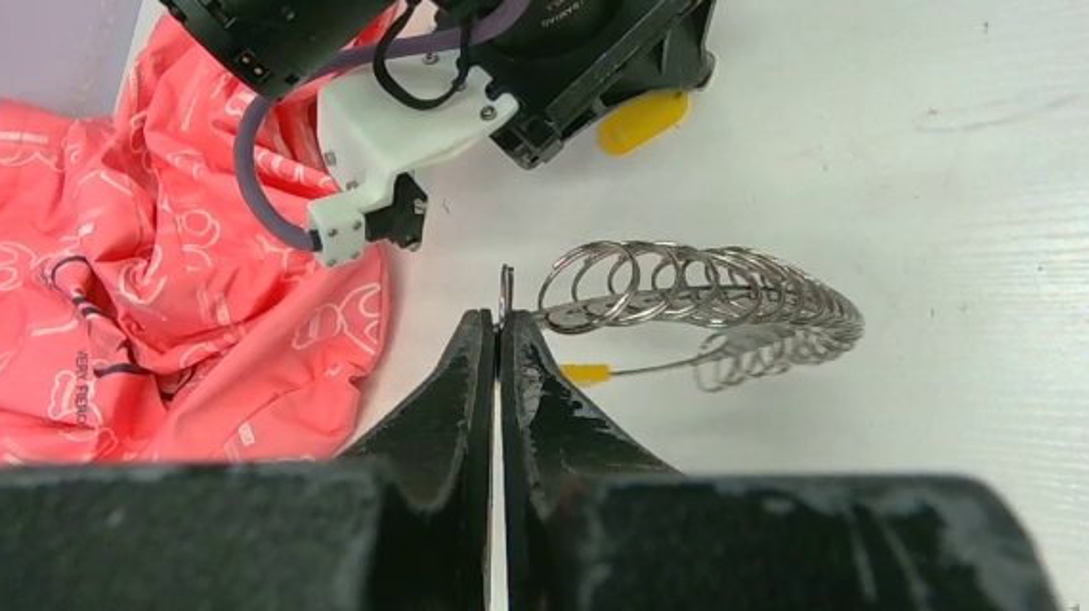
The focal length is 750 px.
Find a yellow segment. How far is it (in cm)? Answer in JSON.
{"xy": [648, 115], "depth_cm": 36.3}
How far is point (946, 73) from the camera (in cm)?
29.7
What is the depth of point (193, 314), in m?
0.410
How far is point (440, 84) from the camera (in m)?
0.270
